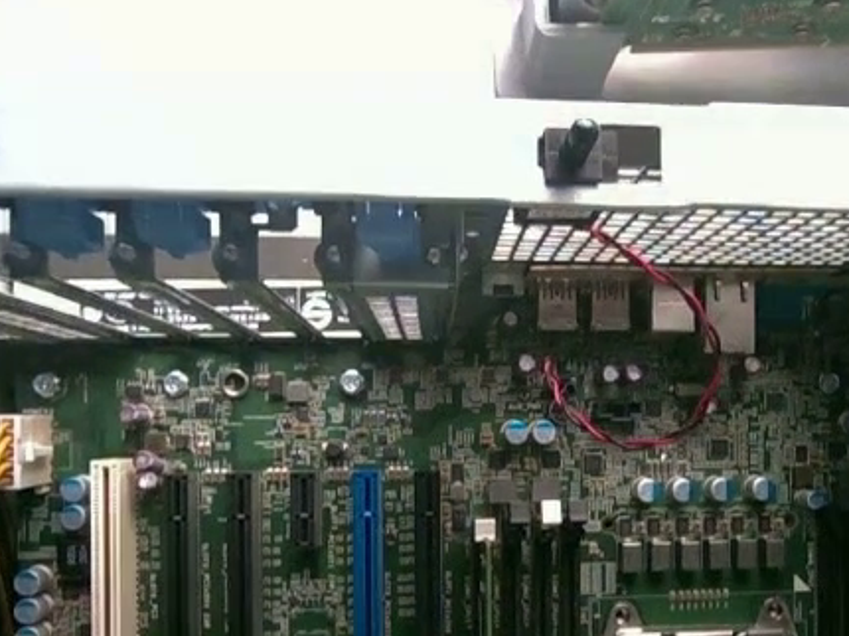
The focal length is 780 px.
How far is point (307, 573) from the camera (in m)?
0.269
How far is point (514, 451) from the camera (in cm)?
27.6
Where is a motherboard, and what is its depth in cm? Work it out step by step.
Position in the image: (316, 565)
Edge pixels: (25, 624), (815, 544)
Span in pixels = √((815 - 25)² + (624 - 544)²) = 794 px
Physical span ≈ 27.5 cm
Distance from the camera = focal length · physical span / span in pixels = 780 · 27.5 / 794 = 27.0 cm
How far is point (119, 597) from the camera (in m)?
0.250
